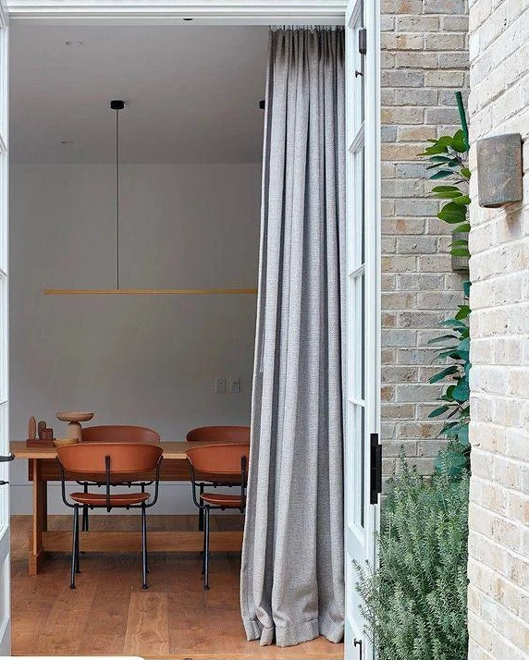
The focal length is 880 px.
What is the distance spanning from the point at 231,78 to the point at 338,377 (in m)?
2.04

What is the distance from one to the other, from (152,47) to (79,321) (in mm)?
3259

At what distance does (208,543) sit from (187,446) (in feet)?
2.19

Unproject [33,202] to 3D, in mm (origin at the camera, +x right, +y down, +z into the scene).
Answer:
(-1890, -1041, 7195)

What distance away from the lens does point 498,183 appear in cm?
185

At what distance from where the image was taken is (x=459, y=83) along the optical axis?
3313 mm

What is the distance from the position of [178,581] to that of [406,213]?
272 cm

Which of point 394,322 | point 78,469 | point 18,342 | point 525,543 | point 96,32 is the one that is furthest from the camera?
point 18,342

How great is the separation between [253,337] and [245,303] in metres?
0.31

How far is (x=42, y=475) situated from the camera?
5.37 metres

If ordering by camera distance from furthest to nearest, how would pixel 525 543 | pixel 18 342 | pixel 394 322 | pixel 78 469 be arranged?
pixel 18 342
pixel 78 469
pixel 394 322
pixel 525 543

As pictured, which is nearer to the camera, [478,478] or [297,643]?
[478,478]

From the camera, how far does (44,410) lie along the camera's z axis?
7150 mm

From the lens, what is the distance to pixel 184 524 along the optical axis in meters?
6.85

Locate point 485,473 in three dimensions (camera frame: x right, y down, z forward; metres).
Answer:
(0.51, 0.33, 2.03)

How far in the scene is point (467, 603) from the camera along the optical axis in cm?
221

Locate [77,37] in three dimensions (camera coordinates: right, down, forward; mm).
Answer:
(-909, -1420, 4263)

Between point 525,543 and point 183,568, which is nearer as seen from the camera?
point 525,543

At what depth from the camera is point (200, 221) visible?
24.0 feet

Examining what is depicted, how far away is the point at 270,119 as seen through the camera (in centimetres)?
391

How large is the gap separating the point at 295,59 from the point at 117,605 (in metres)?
2.78

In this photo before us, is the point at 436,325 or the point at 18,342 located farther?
the point at 18,342

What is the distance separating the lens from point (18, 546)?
19.0ft
